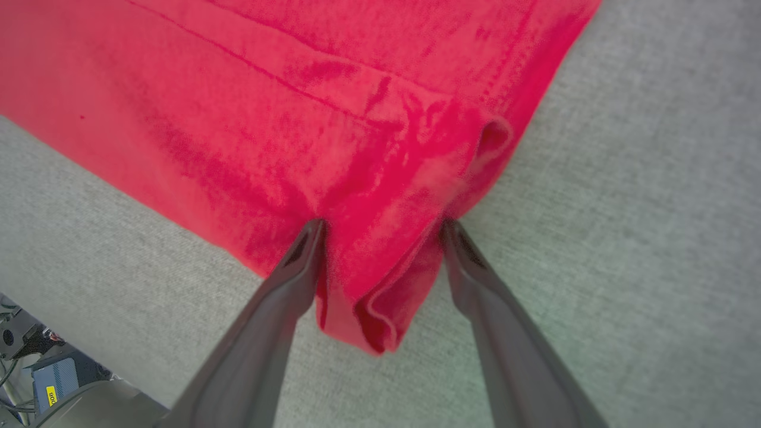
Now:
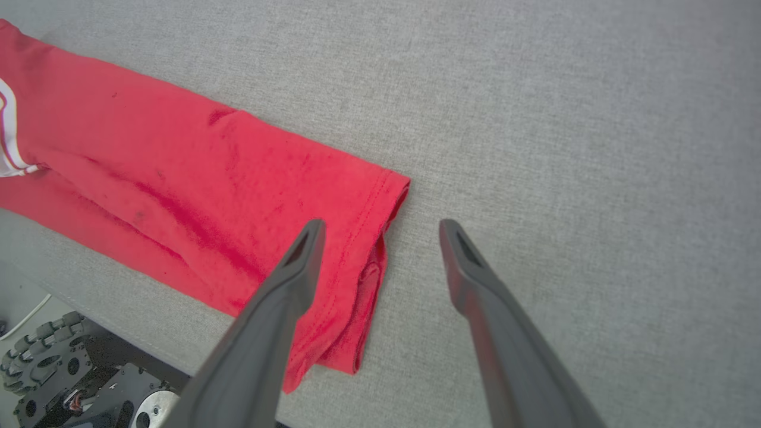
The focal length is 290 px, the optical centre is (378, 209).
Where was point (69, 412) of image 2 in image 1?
[50, 341]
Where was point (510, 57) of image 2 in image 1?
out of view
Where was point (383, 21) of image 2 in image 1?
out of view
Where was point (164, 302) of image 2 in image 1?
[92, 324]
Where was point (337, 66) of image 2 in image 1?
out of view
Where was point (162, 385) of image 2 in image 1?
hidden
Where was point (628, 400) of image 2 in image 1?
out of view
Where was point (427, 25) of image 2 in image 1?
out of view
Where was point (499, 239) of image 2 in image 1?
[672, 334]
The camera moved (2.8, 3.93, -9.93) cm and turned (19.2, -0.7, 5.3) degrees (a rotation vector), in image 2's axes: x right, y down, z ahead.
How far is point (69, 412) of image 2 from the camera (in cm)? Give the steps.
In image 1: (50, 341)
Lens distortion: too large to triangulate
Estimated depth ≈ 39.5 cm
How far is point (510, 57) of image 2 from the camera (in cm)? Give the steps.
In image 1: out of view, so can't triangulate
Estimated depth ≈ 19.3 cm
